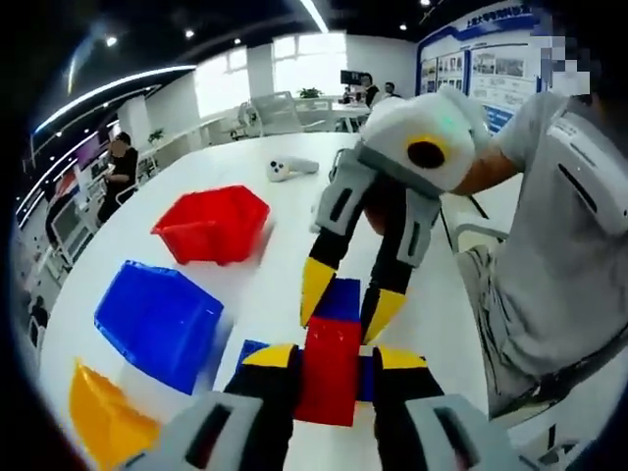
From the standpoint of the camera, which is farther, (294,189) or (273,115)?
(273,115)

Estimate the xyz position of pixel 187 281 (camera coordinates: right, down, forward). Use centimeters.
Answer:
(-15.3, 2.9, 18.4)

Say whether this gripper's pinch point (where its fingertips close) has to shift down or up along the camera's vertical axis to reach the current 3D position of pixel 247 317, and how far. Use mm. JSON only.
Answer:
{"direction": "down", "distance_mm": 25}

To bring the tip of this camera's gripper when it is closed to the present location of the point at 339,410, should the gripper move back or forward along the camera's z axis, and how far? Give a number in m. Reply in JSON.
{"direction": "back", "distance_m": 0.045}

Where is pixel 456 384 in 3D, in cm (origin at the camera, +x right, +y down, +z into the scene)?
(13.6, 13.9, 15.8)

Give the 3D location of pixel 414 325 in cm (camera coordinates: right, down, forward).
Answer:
(9.8, 8.2, 21.5)

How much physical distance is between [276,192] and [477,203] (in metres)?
2.143

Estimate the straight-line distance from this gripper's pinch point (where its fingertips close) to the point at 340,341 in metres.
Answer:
0.010

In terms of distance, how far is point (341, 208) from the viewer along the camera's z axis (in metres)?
0.142

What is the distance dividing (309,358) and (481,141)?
0.572ft

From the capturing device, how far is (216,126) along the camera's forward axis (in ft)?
10.786

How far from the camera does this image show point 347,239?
142mm

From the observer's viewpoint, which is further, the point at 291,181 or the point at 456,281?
the point at 291,181

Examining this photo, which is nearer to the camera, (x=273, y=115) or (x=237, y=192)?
(x=237, y=192)

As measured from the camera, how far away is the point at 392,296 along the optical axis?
141mm

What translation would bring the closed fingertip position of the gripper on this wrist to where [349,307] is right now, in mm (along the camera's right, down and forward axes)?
(17, -13, 19)

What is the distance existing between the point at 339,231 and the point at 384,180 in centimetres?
5.5

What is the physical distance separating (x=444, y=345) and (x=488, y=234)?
45.4 cm

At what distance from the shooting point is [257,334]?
21.4 cm

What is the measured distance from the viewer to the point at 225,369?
18.1 centimetres

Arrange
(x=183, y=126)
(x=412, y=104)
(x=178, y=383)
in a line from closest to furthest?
(x=412, y=104), (x=178, y=383), (x=183, y=126)

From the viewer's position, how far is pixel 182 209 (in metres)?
0.304

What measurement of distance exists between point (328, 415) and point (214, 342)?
18.7 cm

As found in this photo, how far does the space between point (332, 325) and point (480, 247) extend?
1.522ft

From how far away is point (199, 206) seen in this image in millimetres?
320

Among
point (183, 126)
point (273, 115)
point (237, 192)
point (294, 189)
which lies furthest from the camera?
point (183, 126)

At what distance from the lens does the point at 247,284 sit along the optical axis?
0.867ft
